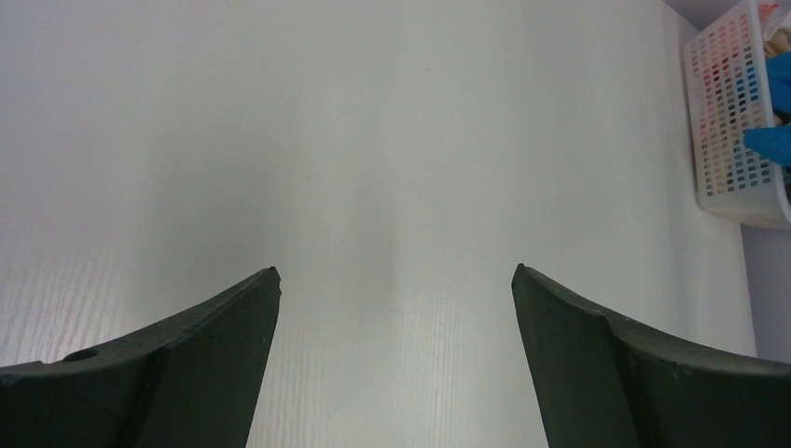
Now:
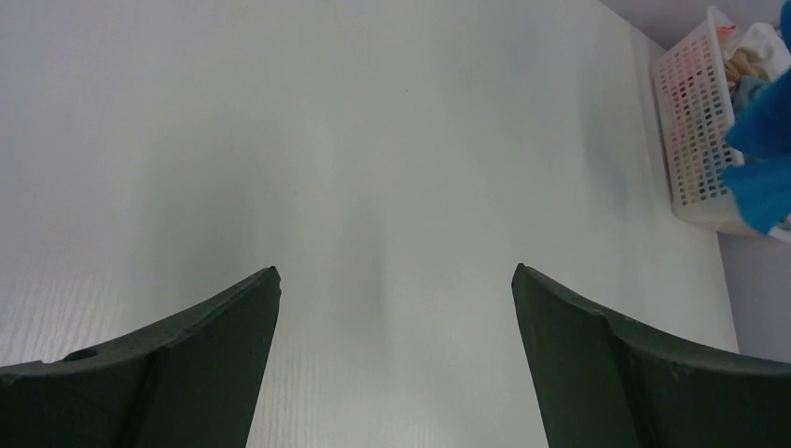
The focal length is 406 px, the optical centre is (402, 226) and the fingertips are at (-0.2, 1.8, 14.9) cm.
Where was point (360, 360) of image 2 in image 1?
[369, 354]
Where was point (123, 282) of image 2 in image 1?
[126, 270]
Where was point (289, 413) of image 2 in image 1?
[297, 406]
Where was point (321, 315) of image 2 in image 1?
[329, 309]
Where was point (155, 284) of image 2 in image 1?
[160, 273]
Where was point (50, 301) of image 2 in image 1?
[49, 288]
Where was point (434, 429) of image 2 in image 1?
[444, 424]
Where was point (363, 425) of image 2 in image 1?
[372, 419]
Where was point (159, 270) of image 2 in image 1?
[164, 258]
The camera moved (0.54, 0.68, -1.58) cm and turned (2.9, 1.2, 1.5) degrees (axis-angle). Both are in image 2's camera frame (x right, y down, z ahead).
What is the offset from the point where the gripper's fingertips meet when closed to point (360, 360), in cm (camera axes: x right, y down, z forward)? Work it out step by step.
Match in image 1: (369, 354)
Lens distortion: small
Corrected for the turn = (369, 354) rotated by (-2.9, -1.2, -1.5) degrees = (363, 378)
Disparity in y = 378 - 360 = 18 px
Pixels from centre = 378 - 226 = 152 px
Depth = (focal length * move down - pixels from centre * move ahead) / disparity = (406 * 0.68 - 152 * (-1.58)) / 18 = (276.08 - (-240.16)) / 18 = 516.24 / 18 = 28.7 cm
Right of the camera = (x - centre x) * depth / focal length = (360 - 402) * 28.7 / 406 = -3.0 cm
Down from the camera = (y - centre y) * depth / focal length = (360 - 226) * 28.7 / 406 = 9.5 cm
Offset = (right, down, depth) - fingertips = (-3.0, 9.5, 28.7) - (-0.2, 1.8, 14.9) = (-2.8, 7.7, 13.8) cm
Is that point where the fingertips would close? no
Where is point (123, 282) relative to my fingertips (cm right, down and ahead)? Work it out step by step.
Match in image 1: (126, 270)
Lens distortion: small
Corrected for the turn = (126, 270) rotated by (-2.9, -1.2, -1.5) degrees = (113, 299)
Disparity in y = 299 - 282 = 17 px
Pixels from centre = 299 - 226 = 73 px
Depth = (focal length * move down - pixels from centre * move ahead) / disparity = (406 * 0.68 - 73 * (-1.58)) / 17 = (276.08 - (-115.34)) / 17 = 391.42 / 17 = 23.0 cm
Right of the camera ~ -16.0 cm
Down from the camera ~ 3.2 cm
Offset = (right, down, depth) - fingertips = (-16.0, 3.2, 23.0) - (-0.2, 1.8, 14.9) = (-15.8, 1.4, 8.1) cm
Is that point where the fingertips would close? no
